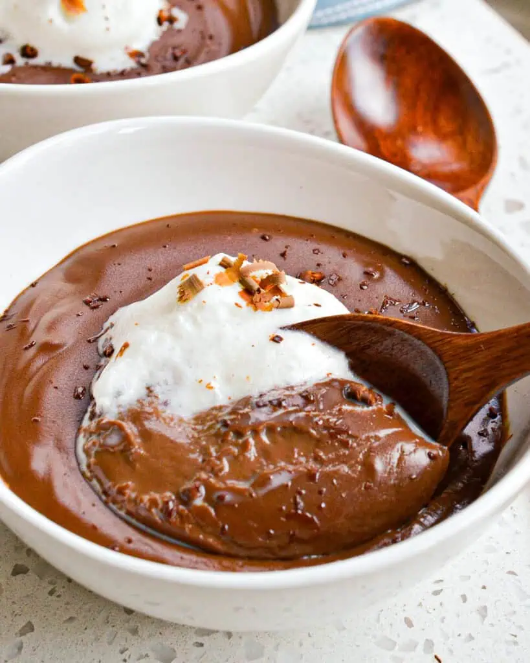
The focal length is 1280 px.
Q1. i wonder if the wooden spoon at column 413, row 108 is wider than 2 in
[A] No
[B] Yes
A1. A

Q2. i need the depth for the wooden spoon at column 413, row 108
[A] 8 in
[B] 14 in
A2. B

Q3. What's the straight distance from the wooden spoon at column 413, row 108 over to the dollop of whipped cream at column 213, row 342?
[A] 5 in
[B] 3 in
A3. A

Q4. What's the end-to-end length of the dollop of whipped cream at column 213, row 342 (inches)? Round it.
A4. 2 in

